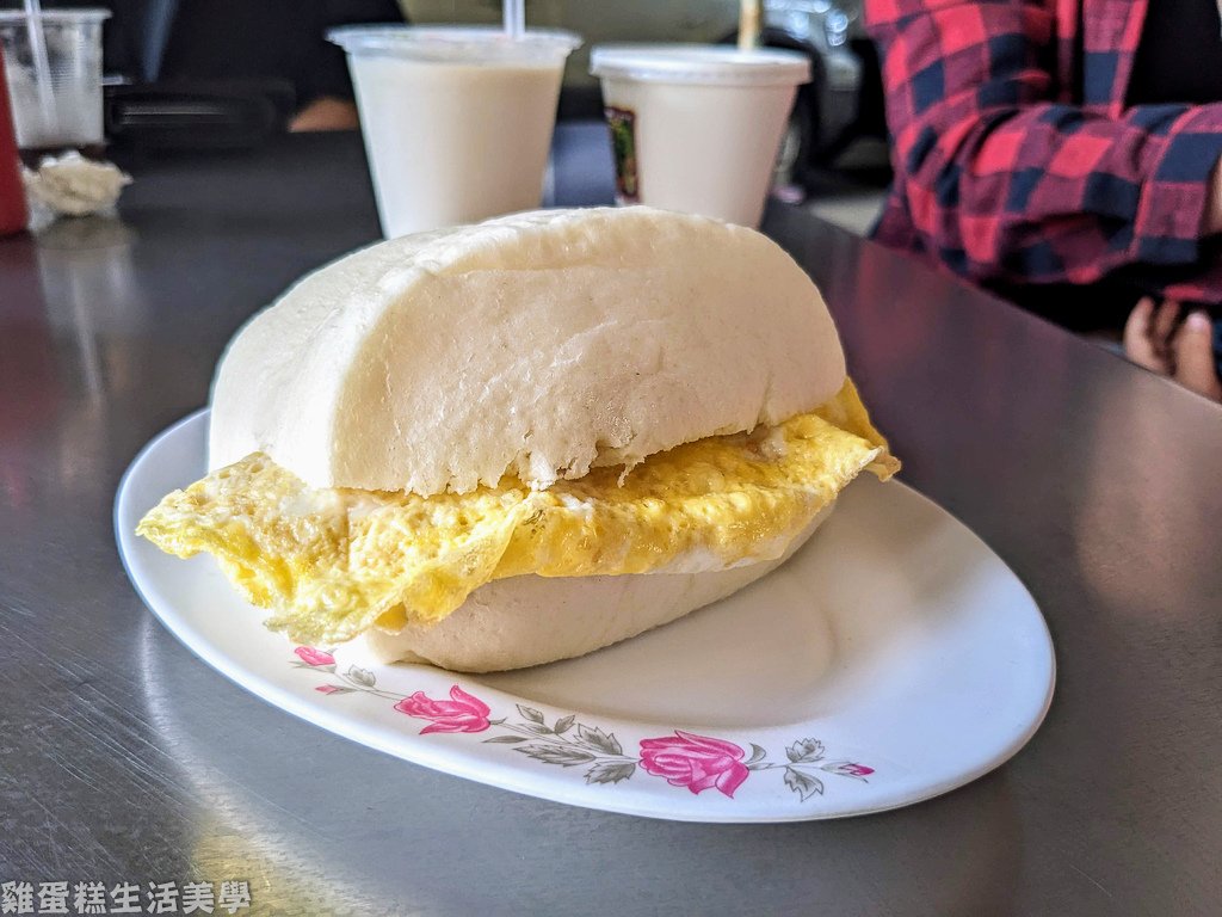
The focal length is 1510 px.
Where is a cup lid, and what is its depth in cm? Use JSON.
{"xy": [456, 43], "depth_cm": 50.8}
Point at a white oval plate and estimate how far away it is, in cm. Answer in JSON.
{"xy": [687, 690], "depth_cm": 32.1}
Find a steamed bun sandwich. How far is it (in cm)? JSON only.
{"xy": [523, 435], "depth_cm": 32.2}
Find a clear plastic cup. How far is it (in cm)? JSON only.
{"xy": [455, 118], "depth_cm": 52.5}
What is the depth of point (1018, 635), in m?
0.322
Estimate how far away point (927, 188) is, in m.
0.656
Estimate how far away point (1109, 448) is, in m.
0.439
